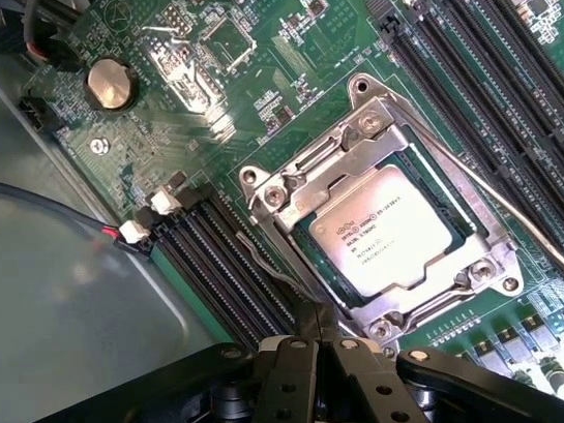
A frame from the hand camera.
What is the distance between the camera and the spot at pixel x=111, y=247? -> 6.9 inches
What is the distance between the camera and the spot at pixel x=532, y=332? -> 6.0 inches
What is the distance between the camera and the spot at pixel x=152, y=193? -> 7.0 inches
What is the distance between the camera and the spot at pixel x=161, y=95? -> 6.6 inches
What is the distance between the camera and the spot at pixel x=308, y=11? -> 5.8 inches
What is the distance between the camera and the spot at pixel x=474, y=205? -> 5.8 inches
